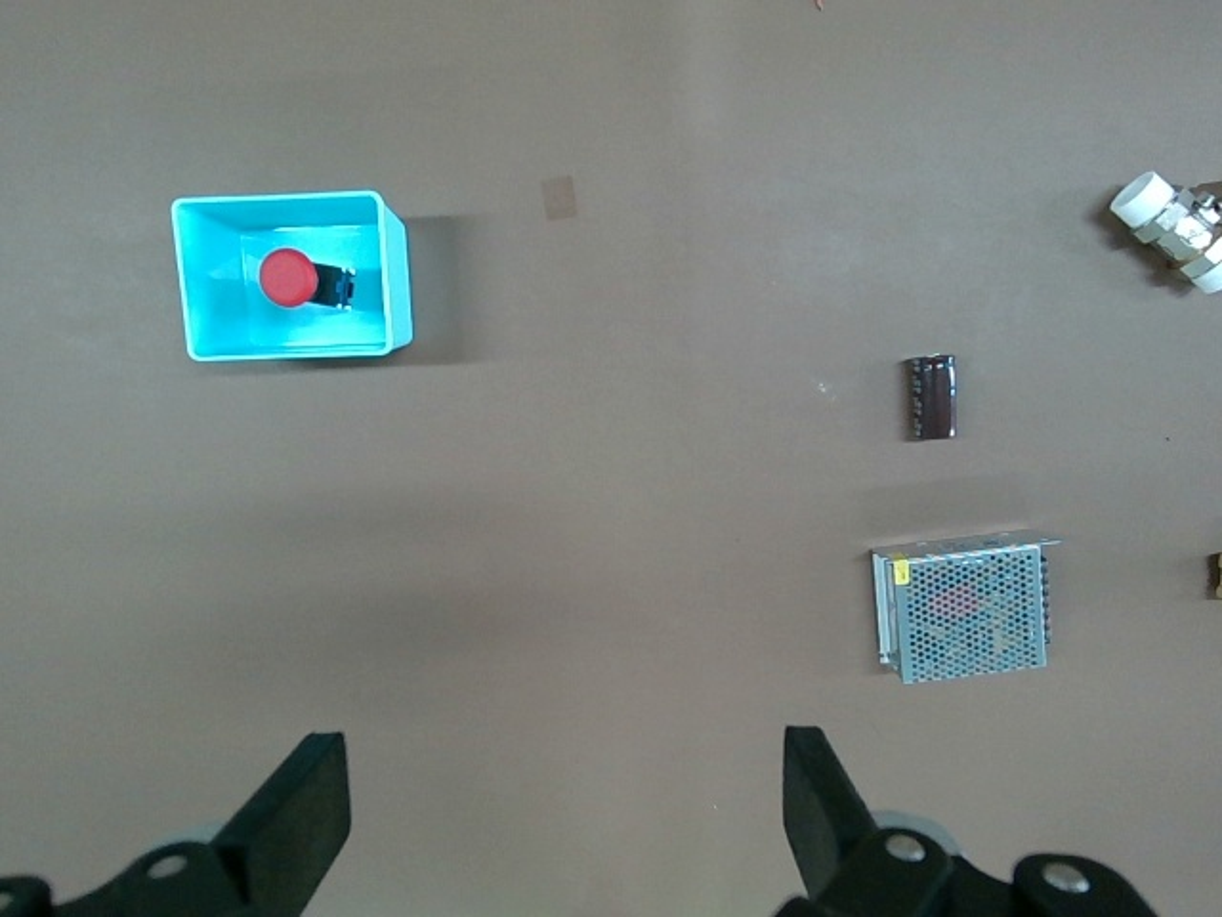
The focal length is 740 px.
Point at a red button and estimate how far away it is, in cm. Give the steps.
Location: (287, 272)
Opposite edges: (260, 277), (317, 277)
Span in pixels = 317 − 260 = 57 px
Real span ≈ 3.9 cm
Depth = focal length × real span / span in pixels = 740 × 3.9 / 57 = 50.6 cm
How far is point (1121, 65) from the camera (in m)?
0.529
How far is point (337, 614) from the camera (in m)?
0.611
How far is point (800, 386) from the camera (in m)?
0.571
